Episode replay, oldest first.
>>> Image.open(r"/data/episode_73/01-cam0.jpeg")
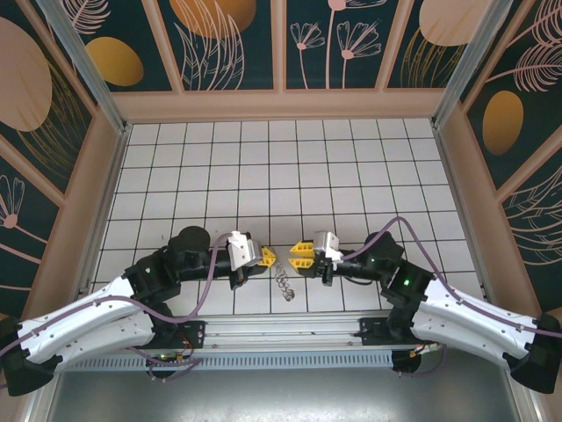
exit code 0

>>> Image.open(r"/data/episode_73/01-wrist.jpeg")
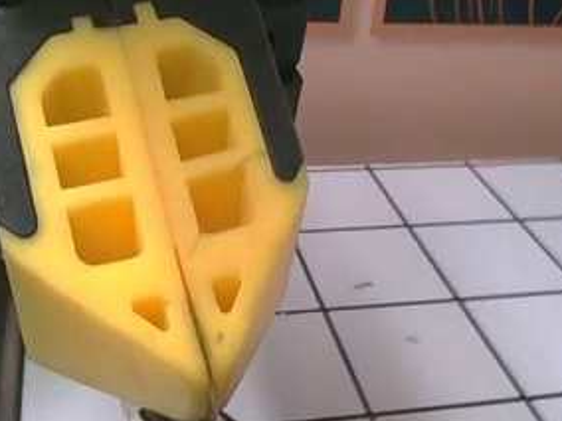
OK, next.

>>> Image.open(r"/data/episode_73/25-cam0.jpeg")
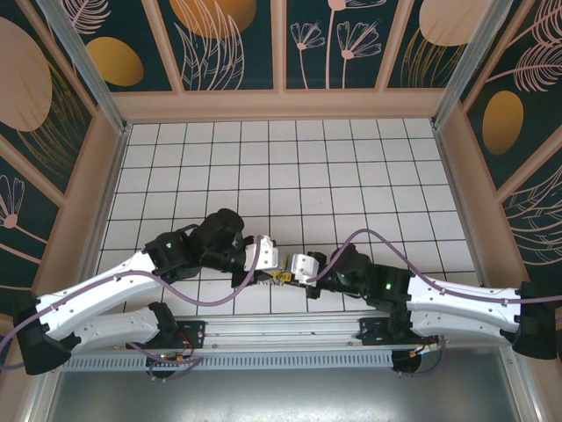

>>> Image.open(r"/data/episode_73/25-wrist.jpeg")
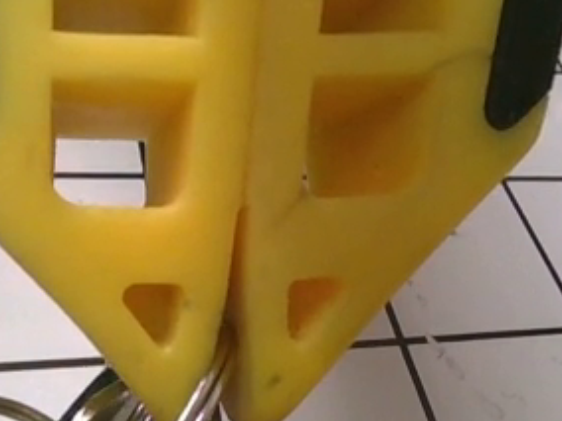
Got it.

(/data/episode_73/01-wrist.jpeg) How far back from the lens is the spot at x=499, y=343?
526 mm.

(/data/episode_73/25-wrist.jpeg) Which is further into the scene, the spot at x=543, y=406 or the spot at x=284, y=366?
The spot at x=543, y=406 is deeper.

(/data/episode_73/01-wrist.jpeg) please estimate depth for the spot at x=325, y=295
It's roughly 554 mm from the lens.

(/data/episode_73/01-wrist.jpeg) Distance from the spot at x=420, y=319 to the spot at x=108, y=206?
It's about 445 mm.

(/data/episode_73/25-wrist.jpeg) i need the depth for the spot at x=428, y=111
Close to 65 mm.

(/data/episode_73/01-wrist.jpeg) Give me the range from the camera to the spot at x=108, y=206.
120 mm from the camera.

